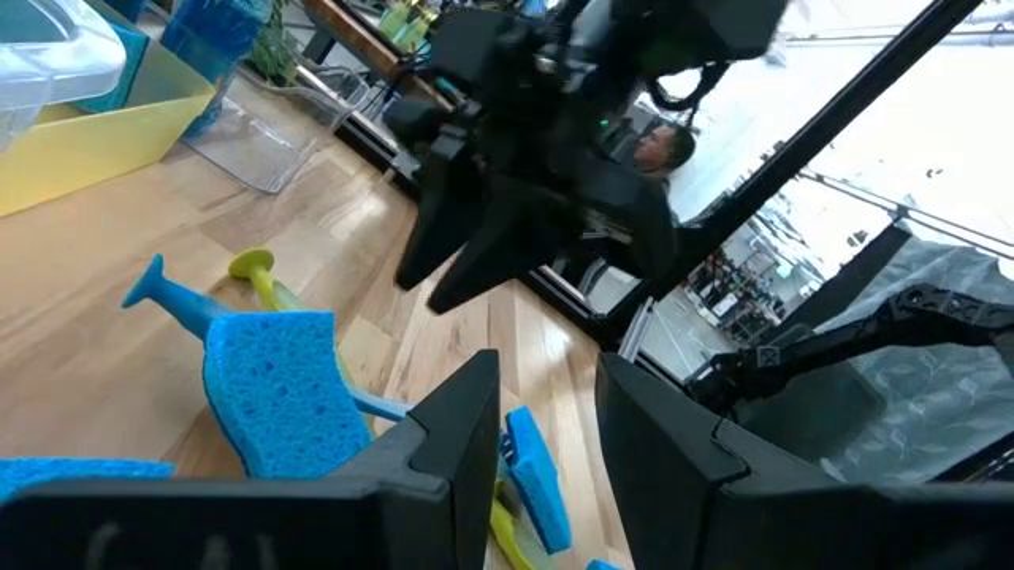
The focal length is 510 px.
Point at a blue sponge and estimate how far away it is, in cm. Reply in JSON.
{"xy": [279, 398], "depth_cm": 24.5}
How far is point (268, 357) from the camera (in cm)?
24.9
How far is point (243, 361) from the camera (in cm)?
23.9
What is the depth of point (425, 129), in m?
0.303
